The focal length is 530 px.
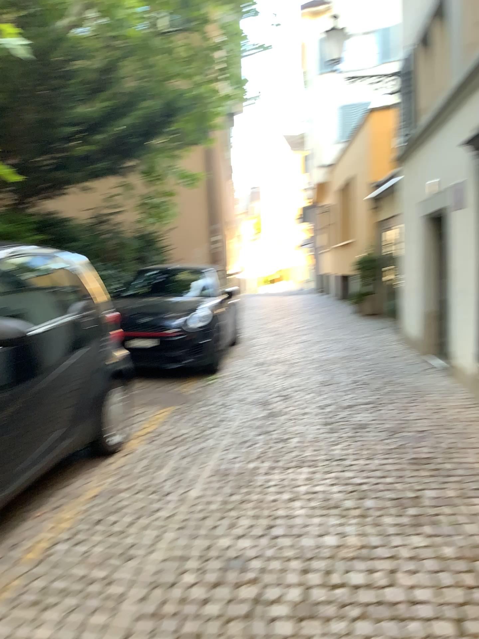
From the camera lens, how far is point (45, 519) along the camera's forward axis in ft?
9.63

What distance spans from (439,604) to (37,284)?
2.97 m

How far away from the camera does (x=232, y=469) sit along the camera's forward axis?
11.7ft

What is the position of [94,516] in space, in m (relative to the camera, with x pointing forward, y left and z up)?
(2.96, 0.80, -1.14)

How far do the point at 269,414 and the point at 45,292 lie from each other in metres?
2.26

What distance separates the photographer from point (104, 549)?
2615mm

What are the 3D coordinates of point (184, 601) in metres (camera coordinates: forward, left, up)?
(2.17, 0.22, -1.18)

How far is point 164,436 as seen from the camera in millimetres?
4324

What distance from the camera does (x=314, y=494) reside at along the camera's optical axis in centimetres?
308

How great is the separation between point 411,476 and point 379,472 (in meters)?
0.20

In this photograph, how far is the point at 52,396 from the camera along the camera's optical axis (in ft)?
10.2

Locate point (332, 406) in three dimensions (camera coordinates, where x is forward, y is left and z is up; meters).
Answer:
(4.92, -0.86, -0.87)

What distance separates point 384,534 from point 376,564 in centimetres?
27

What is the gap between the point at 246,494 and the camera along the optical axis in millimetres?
3150

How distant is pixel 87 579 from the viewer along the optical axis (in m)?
2.36

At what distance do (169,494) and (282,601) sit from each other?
4.11ft

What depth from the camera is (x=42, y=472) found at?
3336 millimetres
